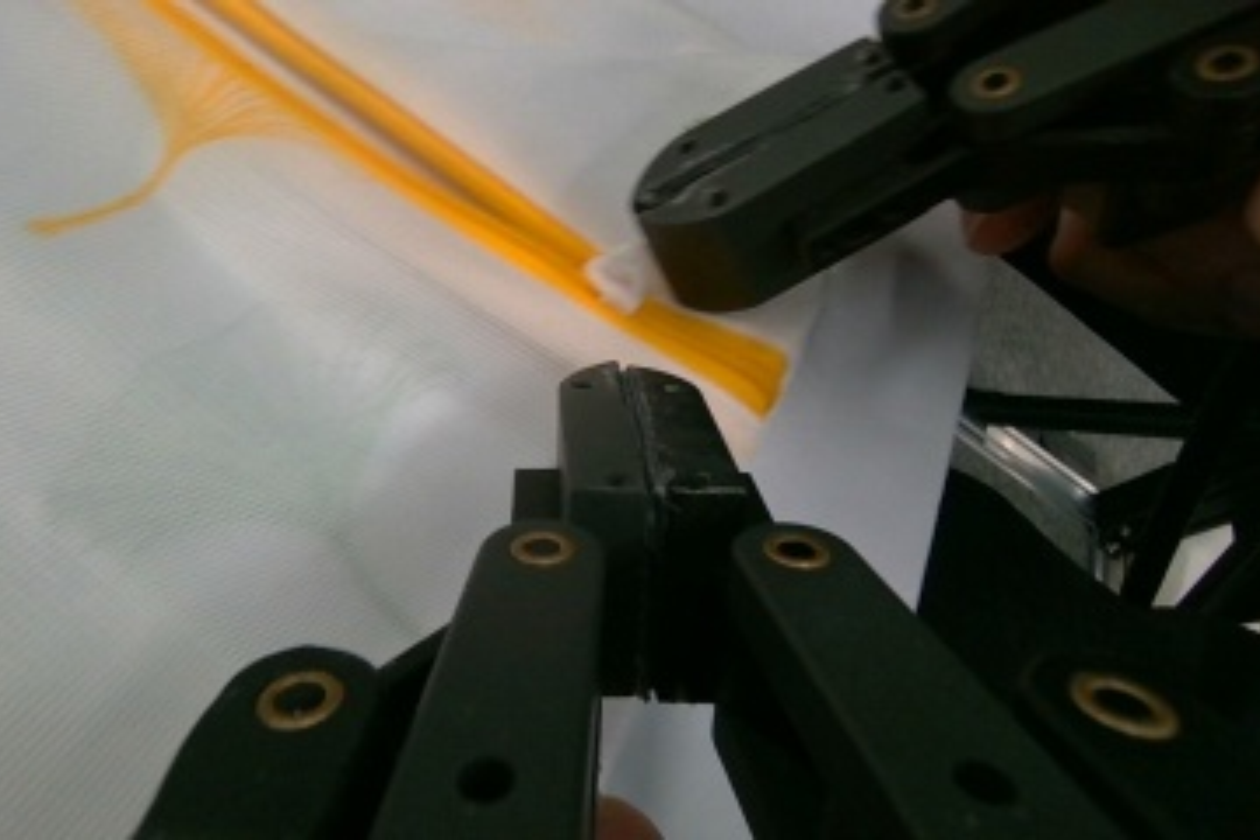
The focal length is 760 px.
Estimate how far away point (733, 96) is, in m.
0.169
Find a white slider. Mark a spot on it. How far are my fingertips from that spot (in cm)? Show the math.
Where the fingertips would meet: at (611, 470), depth ≈ 11.4 cm
White slider: at (617, 274), depth ≈ 12.8 cm
Ahead = object depth - fingertip depth = 12.8 - 11.4 = 1.4 cm
Right of the fingertips ≈ 0.2 cm
Down from the fingertips ≈ -3.2 cm
Straight-line distance = sqrt(ahead^2 + right^2 + down^2) = sqrt(1.4^2 + 0.2^2 + (-3.2)^2) = 3.5 cm
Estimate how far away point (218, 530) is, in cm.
9.0
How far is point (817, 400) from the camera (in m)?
0.141
